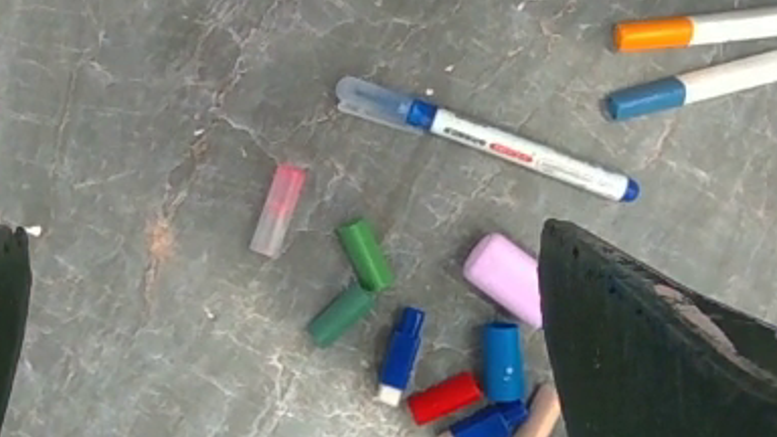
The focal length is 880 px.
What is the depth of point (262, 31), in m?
0.386
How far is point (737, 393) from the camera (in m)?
0.081
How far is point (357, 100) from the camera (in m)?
0.377
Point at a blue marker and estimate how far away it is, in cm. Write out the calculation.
Location: (405, 336)
Edges: (387, 402), (416, 308)
Apparent span = √((416 - 387)² + (402 - 308)²) = 98 px
Actual span ≈ 4.2 cm
Distance = focal length · actual span / apparent span = 880 · 4.2 / 98 = 37.7 cm
